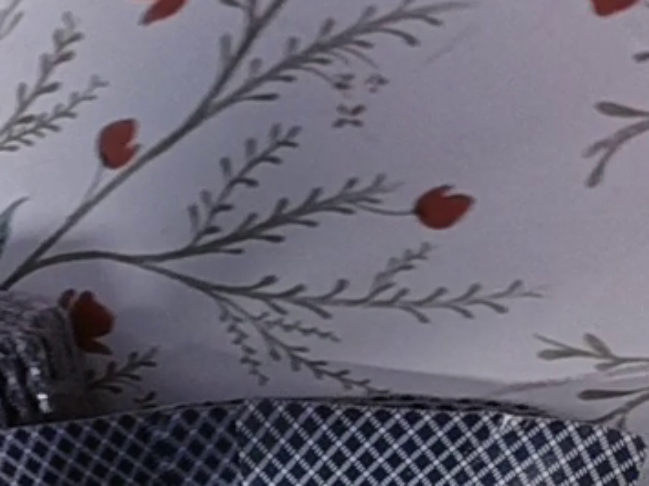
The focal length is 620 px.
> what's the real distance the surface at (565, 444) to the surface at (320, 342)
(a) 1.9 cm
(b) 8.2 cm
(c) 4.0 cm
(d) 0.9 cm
c
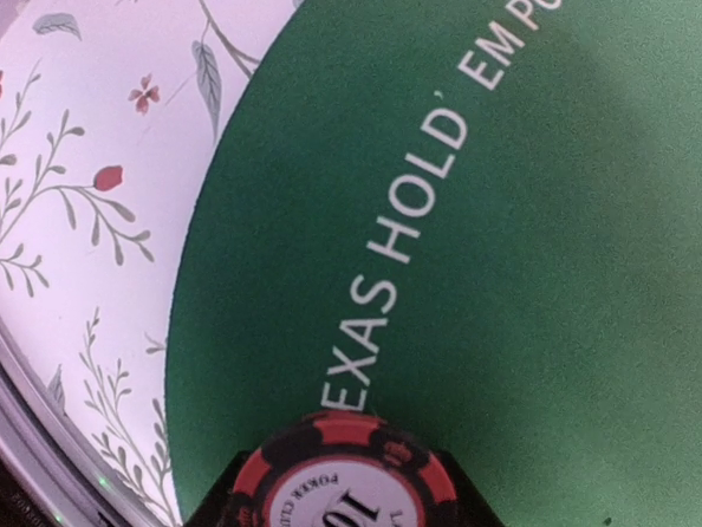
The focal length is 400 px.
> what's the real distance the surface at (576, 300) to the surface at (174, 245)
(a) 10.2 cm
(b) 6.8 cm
a
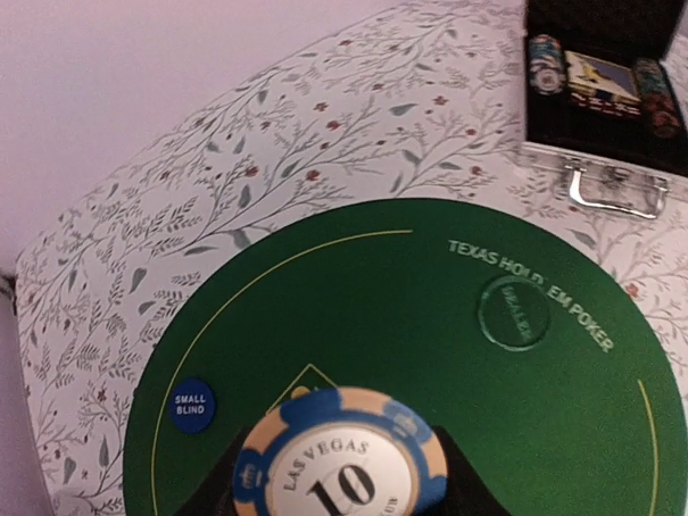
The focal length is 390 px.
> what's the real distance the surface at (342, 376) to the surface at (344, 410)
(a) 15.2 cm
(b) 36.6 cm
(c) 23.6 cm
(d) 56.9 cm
c
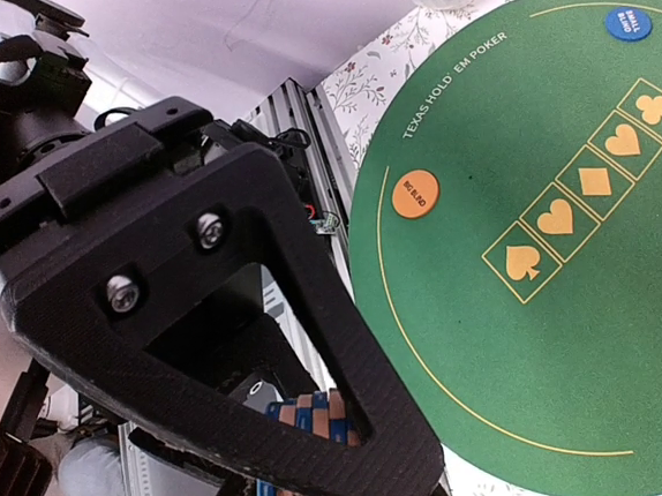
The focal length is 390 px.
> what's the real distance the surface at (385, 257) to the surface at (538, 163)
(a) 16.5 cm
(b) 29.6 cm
a
